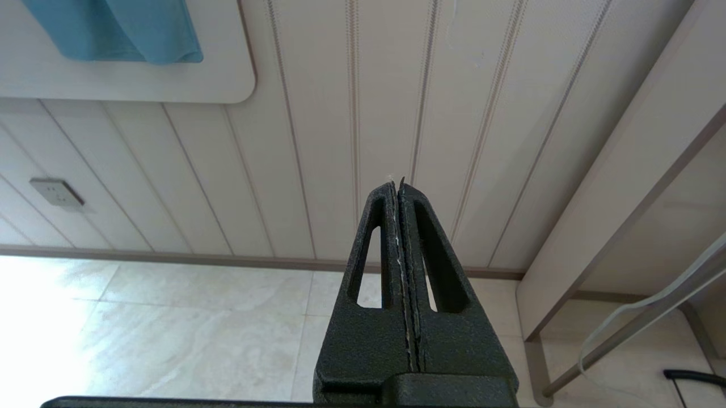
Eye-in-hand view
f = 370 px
1. Is the surface at <129, 127> more distant from the camera than 300 millimetres?
Yes
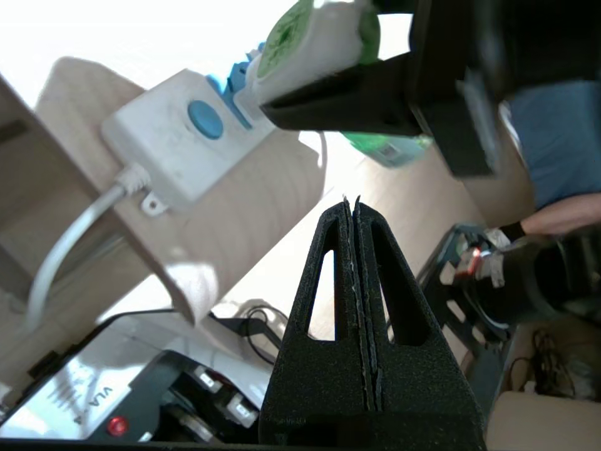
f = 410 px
2. Is the surface at <250, 197> more distant from the camera than 100 millimetres?
Yes
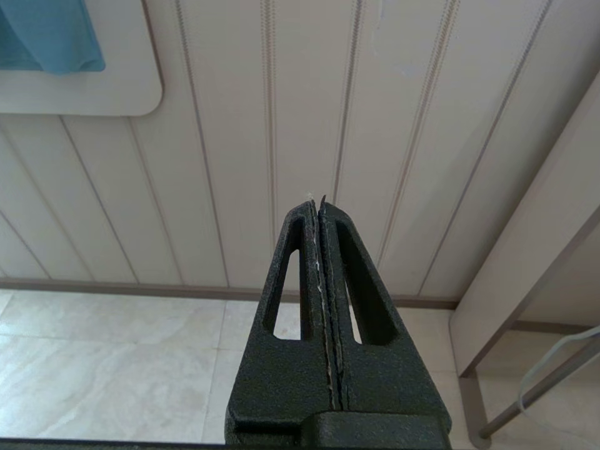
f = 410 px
3. Is the surface at <176, 264> more distant from the camera than 700 millimetres?
Yes
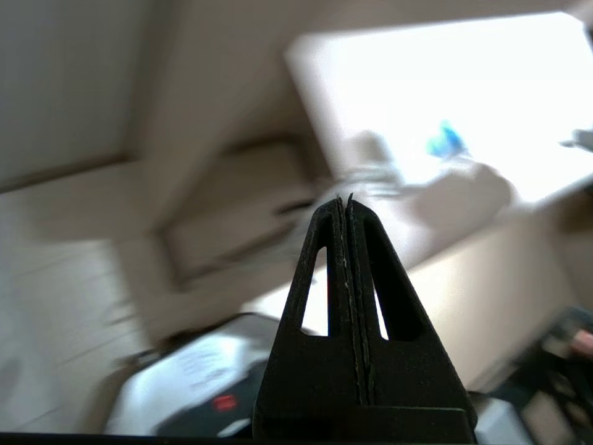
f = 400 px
4. Is the surface at <68, 377> more distant from the camera than 500 millimetres?
Yes
